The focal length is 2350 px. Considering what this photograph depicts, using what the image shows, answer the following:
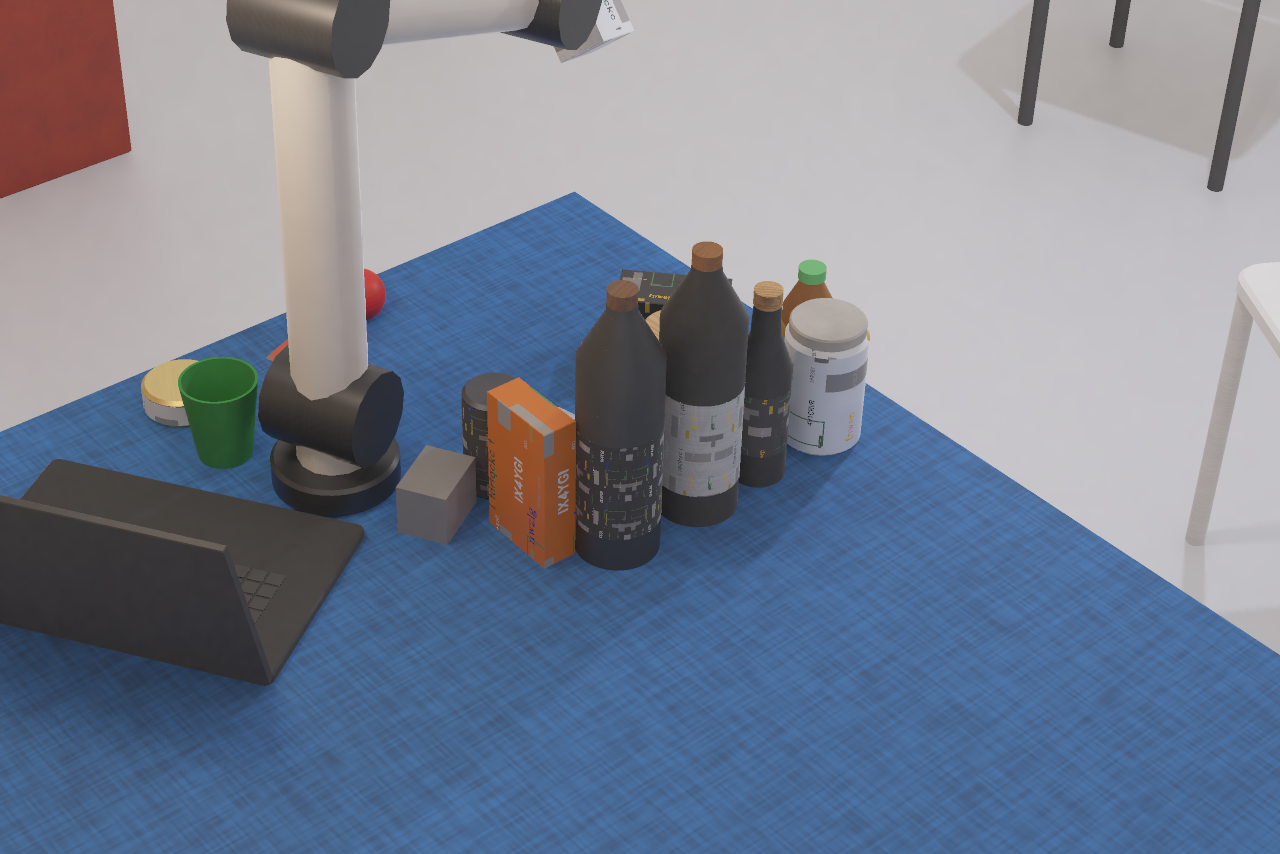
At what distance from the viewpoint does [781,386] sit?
240.4cm

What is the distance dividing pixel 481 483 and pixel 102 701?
0.46 m

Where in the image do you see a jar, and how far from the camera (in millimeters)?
(826, 375), 2450 millimeters

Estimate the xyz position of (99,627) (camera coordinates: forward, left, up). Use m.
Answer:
(2.225, 0.511, -0.190)

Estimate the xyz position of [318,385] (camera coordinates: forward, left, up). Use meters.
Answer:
(2.353, 0.321, 0.041)

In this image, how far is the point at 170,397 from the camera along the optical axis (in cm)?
252.0

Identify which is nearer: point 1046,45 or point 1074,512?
point 1074,512

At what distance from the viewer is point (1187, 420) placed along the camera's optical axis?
11.920 ft

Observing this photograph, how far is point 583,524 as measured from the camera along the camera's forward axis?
2349mm

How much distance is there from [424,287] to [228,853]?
894 millimetres

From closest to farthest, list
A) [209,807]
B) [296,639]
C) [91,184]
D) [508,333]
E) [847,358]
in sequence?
[209,807] < [296,639] < [847,358] < [508,333] < [91,184]

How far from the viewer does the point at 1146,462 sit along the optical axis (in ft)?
11.64

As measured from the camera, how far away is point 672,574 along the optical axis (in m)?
2.36

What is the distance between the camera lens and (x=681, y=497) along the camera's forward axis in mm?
2402

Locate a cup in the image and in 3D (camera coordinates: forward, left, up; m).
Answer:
[221,409], at (2.420, 0.430, 0.018)

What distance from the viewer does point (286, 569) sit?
2336mm

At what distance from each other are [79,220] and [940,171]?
151.0 cm

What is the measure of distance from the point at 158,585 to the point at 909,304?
6.511ft

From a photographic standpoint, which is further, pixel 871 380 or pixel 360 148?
pixel 360 148
